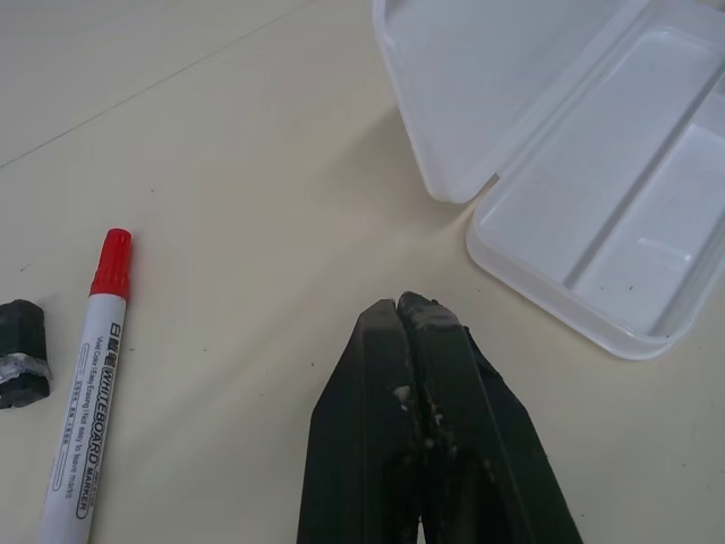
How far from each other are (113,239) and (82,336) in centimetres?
4.4

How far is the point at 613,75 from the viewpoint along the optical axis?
0.230 m

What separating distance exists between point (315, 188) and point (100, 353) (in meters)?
0.112

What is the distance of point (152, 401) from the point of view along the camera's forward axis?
0.166 metres

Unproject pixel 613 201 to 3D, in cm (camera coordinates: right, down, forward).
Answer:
(11.2, -3.3, 19.7)

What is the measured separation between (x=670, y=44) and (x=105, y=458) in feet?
1.103

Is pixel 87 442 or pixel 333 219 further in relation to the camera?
pixel 333 219

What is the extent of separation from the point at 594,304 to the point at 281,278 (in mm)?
127

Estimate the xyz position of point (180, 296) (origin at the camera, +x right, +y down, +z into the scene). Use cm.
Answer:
(-7.6, 0.9, 18.6)

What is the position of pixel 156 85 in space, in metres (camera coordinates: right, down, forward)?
(-0.117, -0.108, 0.252)

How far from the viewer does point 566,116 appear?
219 mm

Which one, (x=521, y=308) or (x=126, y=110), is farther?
(x=126, y=110)

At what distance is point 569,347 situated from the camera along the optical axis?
0.550ft

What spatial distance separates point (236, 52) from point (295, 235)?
139mm

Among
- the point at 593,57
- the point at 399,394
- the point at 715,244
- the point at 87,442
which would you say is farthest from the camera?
the point at 593,57

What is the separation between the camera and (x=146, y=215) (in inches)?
8.15

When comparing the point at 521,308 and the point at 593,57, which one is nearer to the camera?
the point at 521,308

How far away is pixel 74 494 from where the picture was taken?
0.465 feet

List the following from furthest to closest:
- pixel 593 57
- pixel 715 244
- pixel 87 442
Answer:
pixel 593 57
pixel 715 244
pixel 87 442

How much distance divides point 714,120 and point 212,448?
0.890 ft

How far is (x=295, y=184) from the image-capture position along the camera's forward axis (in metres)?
0.210

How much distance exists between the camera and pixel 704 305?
172mm

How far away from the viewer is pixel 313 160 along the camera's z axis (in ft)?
0.710
